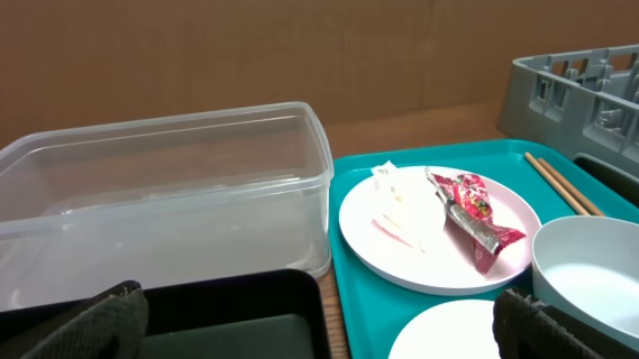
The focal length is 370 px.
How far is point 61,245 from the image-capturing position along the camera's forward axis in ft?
0.866

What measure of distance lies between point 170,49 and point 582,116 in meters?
0.547

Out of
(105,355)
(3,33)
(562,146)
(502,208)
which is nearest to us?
(105,355)

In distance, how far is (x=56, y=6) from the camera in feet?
1.567

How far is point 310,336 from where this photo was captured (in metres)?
0.275

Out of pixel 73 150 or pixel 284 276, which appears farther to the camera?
pixel 73 150

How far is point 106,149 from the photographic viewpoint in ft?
1.341

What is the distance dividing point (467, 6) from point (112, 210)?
0.585 m

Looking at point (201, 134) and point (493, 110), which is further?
point (493, 110)

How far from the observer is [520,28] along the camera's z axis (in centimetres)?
61.4

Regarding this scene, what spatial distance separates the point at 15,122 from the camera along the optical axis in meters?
0.542

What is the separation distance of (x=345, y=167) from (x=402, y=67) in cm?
24.3

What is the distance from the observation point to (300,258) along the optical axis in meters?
0.313

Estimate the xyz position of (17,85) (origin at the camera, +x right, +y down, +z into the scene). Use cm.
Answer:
(-43.3, -13.4, 51.8)

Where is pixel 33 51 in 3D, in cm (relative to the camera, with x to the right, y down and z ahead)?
(-39.6, -17.8, 49.9)

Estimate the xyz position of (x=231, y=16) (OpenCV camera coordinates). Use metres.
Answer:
(-0.126, -0.236, 0.521)

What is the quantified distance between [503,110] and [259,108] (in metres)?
0.379

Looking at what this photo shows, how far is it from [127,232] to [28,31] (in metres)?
0.414

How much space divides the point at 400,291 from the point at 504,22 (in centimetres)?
52.6

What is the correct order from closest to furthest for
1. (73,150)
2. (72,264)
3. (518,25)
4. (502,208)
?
(72,264)
(502,208)
(73,150)
(518,25)

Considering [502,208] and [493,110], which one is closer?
[502,208]

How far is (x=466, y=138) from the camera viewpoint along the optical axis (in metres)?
0.547

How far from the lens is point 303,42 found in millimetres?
557
